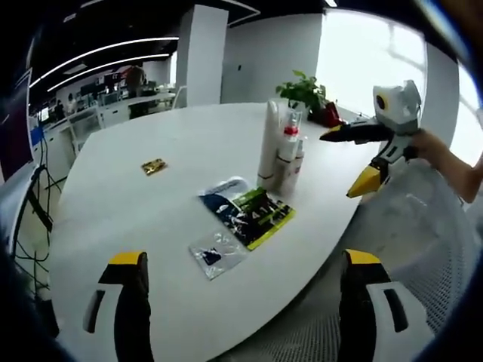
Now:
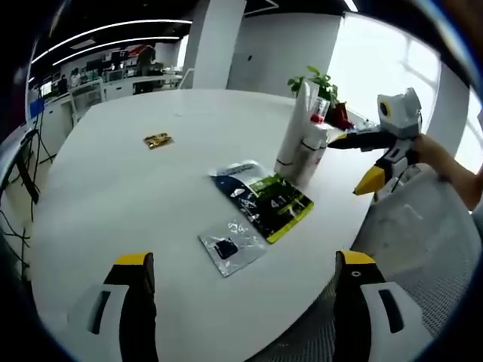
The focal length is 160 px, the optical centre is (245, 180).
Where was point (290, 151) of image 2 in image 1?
[268, 165]
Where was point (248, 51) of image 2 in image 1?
[237, 61]
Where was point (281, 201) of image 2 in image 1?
[262, 212]
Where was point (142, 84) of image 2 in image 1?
[137, 105]
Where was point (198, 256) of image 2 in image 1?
[189, 264]
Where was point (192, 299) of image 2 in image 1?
[184, 298]
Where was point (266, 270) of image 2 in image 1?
[246, 273]
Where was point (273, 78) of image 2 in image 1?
[263, 86]
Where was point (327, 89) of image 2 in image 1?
[315, 91]
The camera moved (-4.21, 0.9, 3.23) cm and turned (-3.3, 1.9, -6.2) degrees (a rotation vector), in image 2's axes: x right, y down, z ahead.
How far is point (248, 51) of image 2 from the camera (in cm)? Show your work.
Same point in image 1: (237, 61)
Lens distortion: too large to triangulate
Depth by eye ≈ 257.2 cm
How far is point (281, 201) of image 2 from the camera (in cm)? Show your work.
Same point in image 1: (262, 212)
Lens distortion: small
Corrected for the turn = (262, 212) rotated by (3.3, -1.9, 6.2) degrees = (254, 204)
Parallax in x = 254 − 281 = -27 px
Pixels from centre = 254 − 245 = 9 px
Depth = (focal length × move right − pixels from centre × move ahead) ÷ parallax = (160 × (-4.21) − 9 × 3.23) ÷ (-27) = (-673.6 − 29.07) ÷ (-27) = -702.67 ÷ (-27) = 26.0 cm
